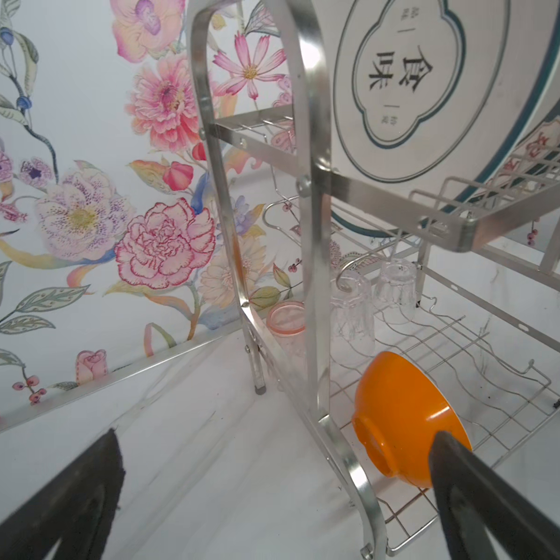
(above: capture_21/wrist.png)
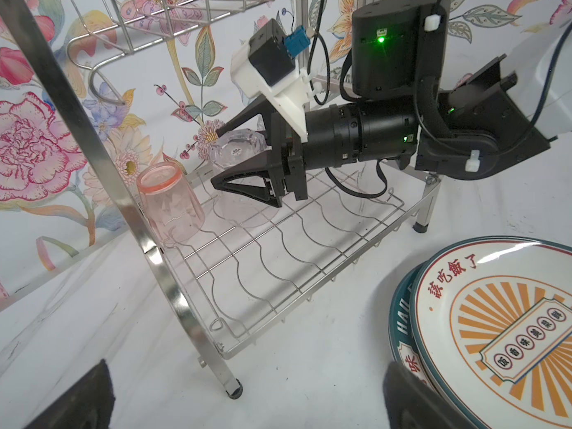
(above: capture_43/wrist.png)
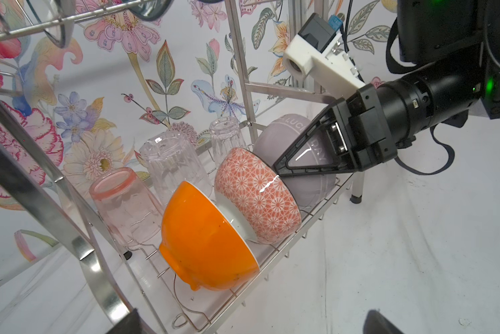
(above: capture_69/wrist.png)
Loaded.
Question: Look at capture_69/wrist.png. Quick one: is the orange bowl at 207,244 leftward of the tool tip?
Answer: yes

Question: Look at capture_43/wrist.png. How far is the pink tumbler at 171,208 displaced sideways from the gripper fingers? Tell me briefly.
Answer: Looks like 3.6 inches to the left.

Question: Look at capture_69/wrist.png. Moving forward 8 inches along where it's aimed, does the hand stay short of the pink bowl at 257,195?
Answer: no

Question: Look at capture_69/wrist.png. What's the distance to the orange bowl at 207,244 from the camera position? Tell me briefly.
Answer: Maybe 7.9 inches.

